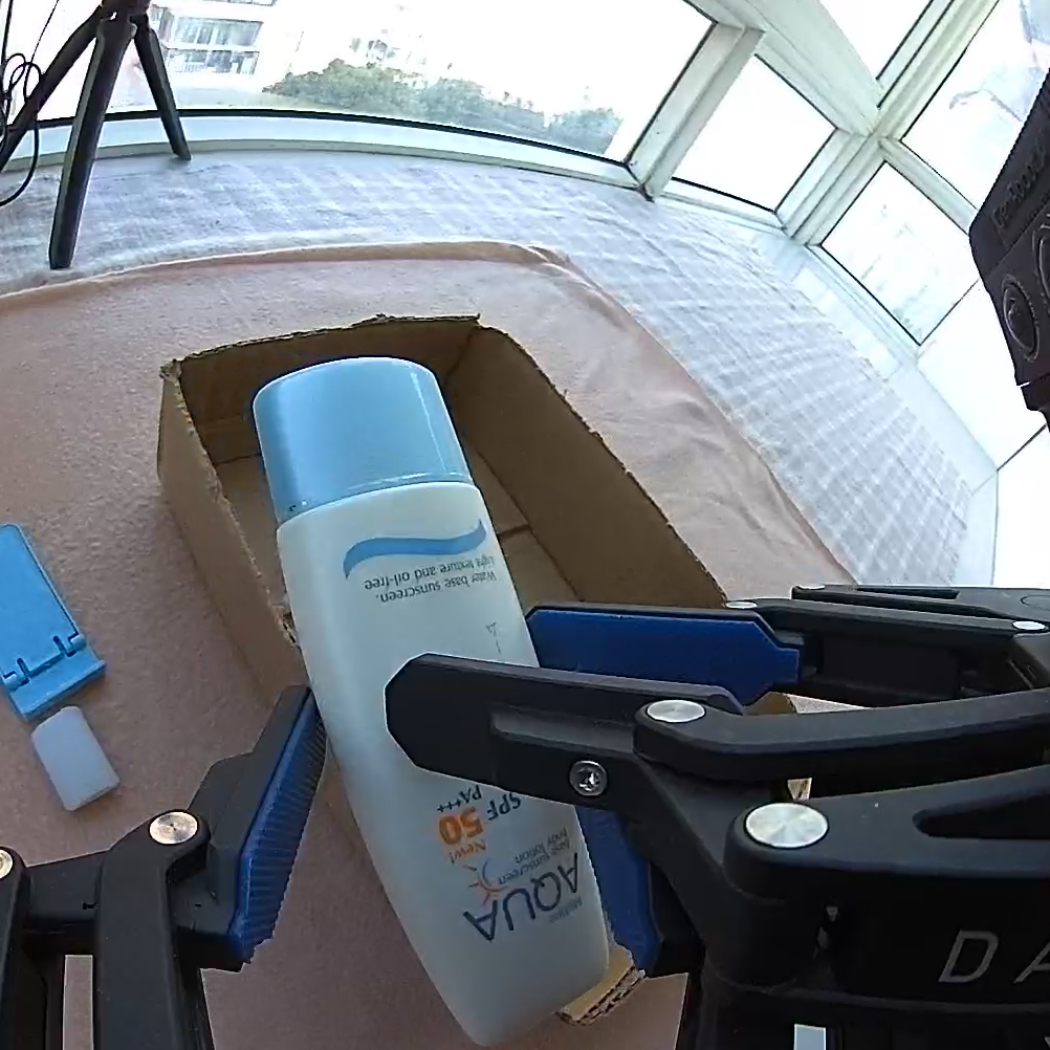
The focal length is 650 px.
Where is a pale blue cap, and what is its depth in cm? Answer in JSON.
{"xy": [346, 428], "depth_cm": 11.9}
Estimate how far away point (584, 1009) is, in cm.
14.0
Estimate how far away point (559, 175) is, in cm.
74.0
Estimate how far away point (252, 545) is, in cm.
25.5
